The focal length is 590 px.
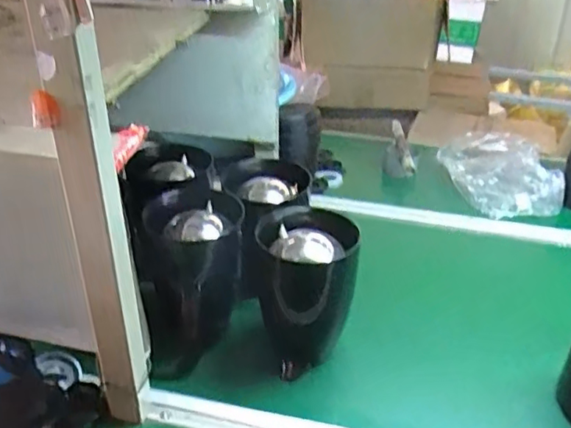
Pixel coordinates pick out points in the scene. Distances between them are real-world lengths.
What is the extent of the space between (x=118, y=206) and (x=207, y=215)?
0.20 m

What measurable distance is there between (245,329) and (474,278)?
1.797 feet

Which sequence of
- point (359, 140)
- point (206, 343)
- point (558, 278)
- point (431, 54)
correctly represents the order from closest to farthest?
point (206, 343), point (558, 278), point (359, 140), point (431, 54)

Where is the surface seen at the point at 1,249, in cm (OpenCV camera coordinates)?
(-35.0, 4.4, 73.1)

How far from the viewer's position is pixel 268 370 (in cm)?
79.8

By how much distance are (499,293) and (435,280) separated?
12.6cm

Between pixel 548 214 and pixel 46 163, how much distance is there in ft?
3.02

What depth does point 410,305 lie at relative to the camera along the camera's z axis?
119.3 cm

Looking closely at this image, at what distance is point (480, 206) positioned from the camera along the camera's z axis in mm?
1134

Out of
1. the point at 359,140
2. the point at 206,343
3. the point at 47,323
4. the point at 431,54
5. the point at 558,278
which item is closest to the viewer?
the point at 47,323

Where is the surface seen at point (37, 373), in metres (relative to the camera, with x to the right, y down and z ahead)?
(-0.306, 0.197, 0.735)

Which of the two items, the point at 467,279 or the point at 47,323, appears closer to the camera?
the point at 47,323

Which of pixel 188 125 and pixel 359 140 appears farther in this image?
pixel 359 140

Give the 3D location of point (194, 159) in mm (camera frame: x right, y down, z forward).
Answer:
(-146, -88, 950)

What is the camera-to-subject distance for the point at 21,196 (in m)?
0.65

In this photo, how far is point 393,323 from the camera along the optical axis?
120.9cm

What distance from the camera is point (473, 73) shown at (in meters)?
2.01

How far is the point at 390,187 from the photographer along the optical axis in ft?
4.33

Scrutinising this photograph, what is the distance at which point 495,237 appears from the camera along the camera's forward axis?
1.12 meters

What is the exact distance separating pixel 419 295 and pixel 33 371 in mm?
737

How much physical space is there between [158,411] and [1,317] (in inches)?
8.92

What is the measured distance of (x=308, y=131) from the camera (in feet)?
3.92
